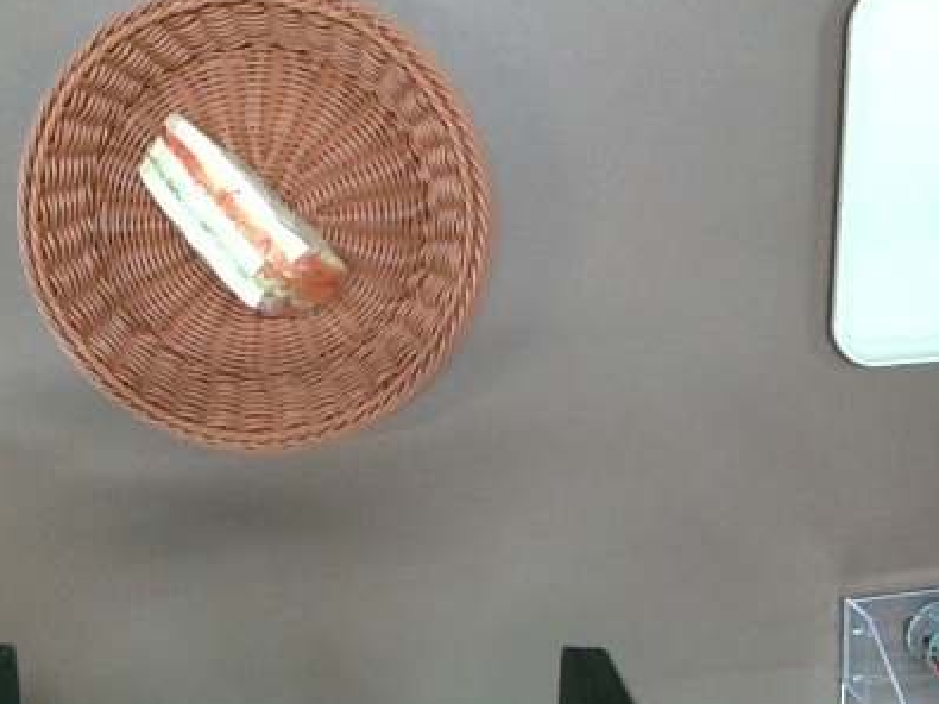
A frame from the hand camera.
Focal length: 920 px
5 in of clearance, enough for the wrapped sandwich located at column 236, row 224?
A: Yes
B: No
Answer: A: Yes
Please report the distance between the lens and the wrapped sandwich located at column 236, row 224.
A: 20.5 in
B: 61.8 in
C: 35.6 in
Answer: A: 20.5 in
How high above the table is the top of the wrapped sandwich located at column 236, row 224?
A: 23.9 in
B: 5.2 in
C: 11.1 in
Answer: B: 5.2 in
